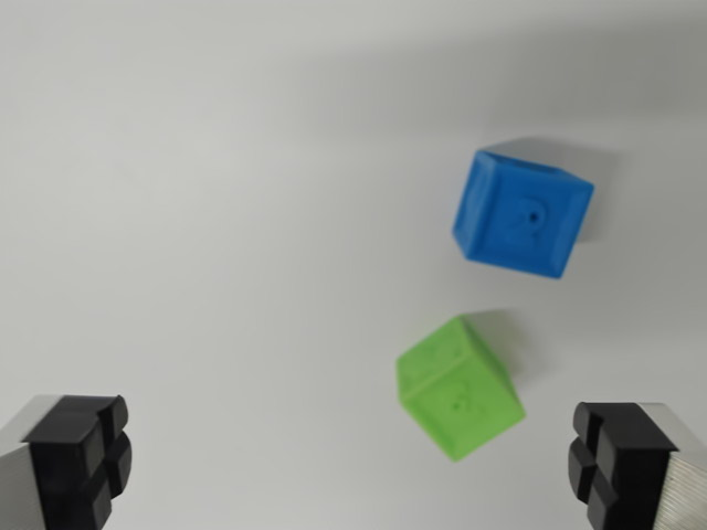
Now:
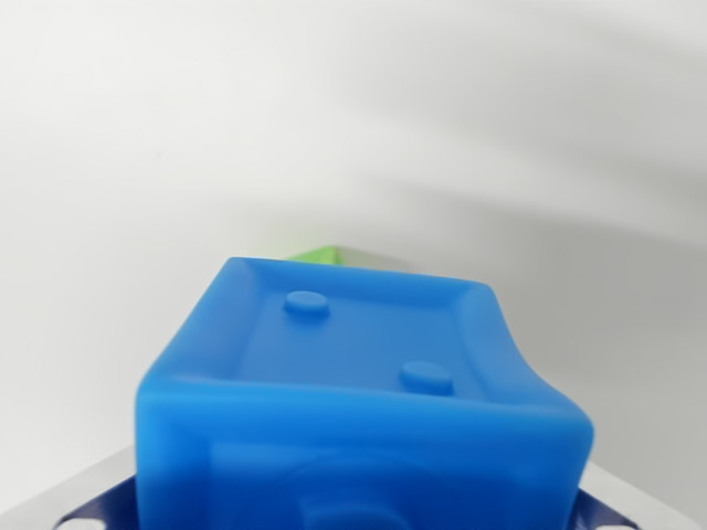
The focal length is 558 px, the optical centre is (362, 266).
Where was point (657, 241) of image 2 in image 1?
[670, 234]
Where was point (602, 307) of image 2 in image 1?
[649, 288]
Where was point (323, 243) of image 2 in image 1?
[448, 313]
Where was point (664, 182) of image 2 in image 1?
[659, 197]
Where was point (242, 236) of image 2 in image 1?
[397, 327]
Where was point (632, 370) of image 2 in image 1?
[686, 321]
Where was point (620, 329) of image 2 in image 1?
[667, 298]
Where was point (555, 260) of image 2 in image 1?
[604, 270]
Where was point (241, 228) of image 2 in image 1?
[395, 322]
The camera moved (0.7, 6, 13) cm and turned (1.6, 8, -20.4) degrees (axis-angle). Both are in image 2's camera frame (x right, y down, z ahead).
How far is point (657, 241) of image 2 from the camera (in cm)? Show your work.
Match in image 1: (670, 234)
Lens distortion: small
With the camera's turn undone = (670, 234) rotated by (-1.6, -8, 20.4) degrees = (567, 340)
Shift in y = 340 - 241 = 99 px
Pixels from centre = 340 - 266 = 74 px
Depth = (focal length * move down - pixels from centre * move ahead) / shift = (558 * 6 - 74 * 13) / 99 = (3348 - 962) / 99 = 2386 / 99 = 24.1 cm
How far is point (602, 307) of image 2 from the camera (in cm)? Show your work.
Match in image 1: (649, 288)
Lens distortion: small
With the camera's turn undone = (649, 288) rotated by (-1.6, -8, 20.4) degrees = (532, 382)
Shift in y = 382 - 307 = 75 px
Pixels from centre = 382 - 266 = 116 px
Depth = (focal length * move down - pixels from centre * move ahead) / shift = (558 * 6 - 116 * 13) / 75 = (3348 - 1508) / 75 = 1840 / 75 = 24.5 cm
